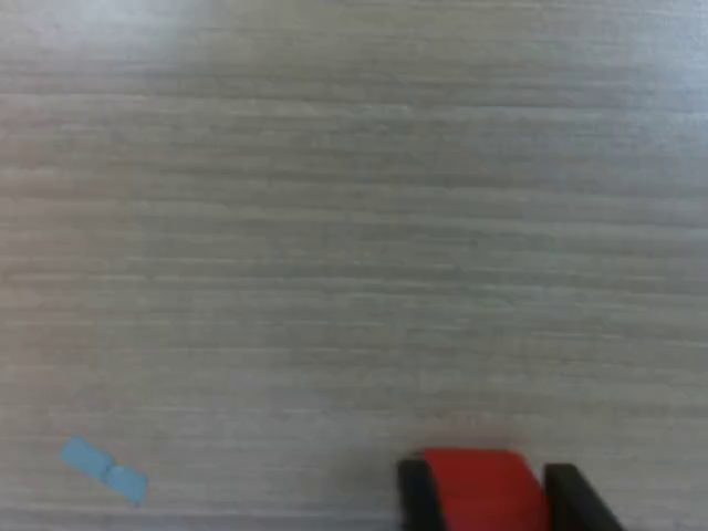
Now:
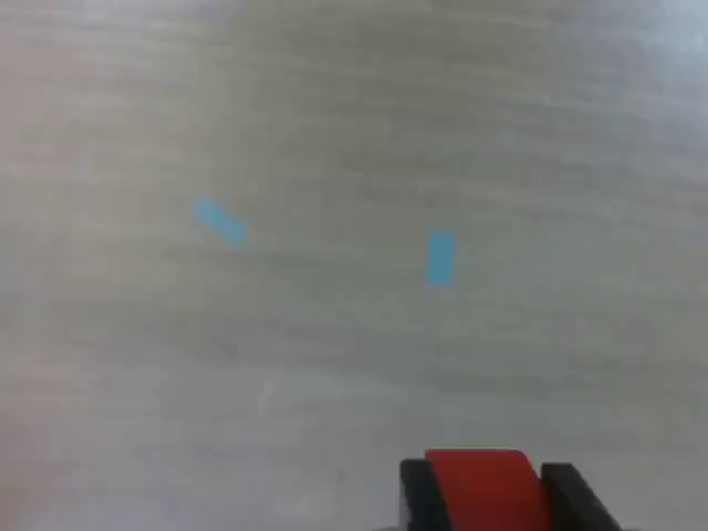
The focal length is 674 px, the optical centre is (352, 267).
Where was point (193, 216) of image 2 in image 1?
[67, 458]
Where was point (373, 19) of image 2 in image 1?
[318, 138]
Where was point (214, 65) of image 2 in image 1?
[76, 230]
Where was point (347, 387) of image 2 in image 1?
out of view
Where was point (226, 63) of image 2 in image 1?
[94, 225]
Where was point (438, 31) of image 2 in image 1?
[423, 146]
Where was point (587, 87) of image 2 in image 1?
[671, 209]
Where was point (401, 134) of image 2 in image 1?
[381, 304]
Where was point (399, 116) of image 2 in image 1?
[377, 278]
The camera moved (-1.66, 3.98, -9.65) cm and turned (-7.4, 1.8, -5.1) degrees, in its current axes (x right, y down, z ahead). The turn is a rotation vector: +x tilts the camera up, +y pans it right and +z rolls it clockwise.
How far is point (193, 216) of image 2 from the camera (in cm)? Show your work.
Same point in image 1: (67, 458)
Lens distortion: small
With the camera's turn undone = (67, 458) rotated by (7.4, -1.8, 5.1) degrees = (37, 342)
Shift in x = 37 − 193 = -156 px
Pixels from centre = 37 − 352 = -315 px
Depth = (focal length × move right − pixels from centre × move ahead) ÷ shift = (674 × (-1.66) − (-315) × (-9.65)) ÷ (-156) = (-1118.84 − 3039.75) ÷ (-156) = -4158.59 ÷ (-156) = 26.7 cm
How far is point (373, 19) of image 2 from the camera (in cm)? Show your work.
Same point in image 1: (318, 138)
Lens distortion: small
With the camera's turn undone = (318, 138) rotated by (7.4, -1.8, 5.1) degrees = (311, 41)
Shift in x = 311 − 373 = -62 px
Pixels from centre = 311 − 352 = -41 px
Depth = (focal length × move right − pixels from centre × move ahead) ÷ shift = (674 × (-1.66) − (-41) × (-9.65)) ÷ (-62) = (-1118.84 − 395.65) ÷ (-62) = -1514.49 ÷ (-62) = 24.4 cm
